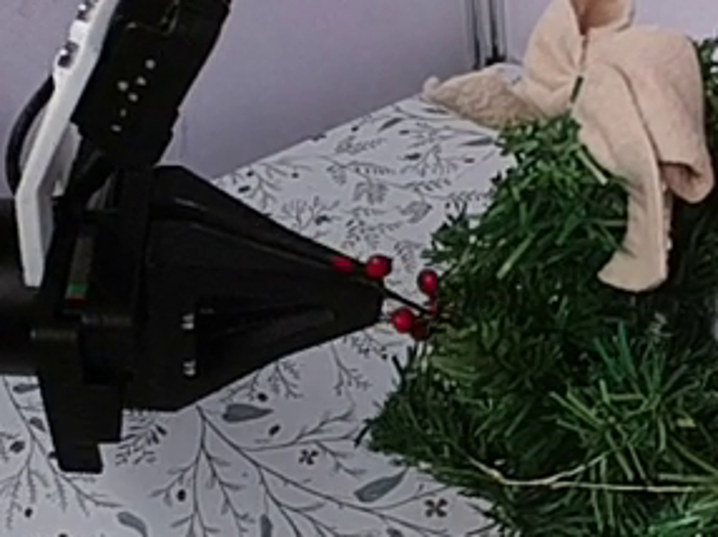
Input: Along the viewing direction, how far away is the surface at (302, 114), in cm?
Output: ~87.4 centimetres
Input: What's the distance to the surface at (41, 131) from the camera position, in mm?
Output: ~204 millimetres
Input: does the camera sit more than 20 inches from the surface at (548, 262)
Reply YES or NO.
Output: NO
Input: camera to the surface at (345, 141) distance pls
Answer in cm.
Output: ~79.7 centimetres
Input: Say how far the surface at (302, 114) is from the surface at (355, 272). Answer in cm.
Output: ~63.0 centimetres
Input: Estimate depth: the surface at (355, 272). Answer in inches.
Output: ~10.5 inches
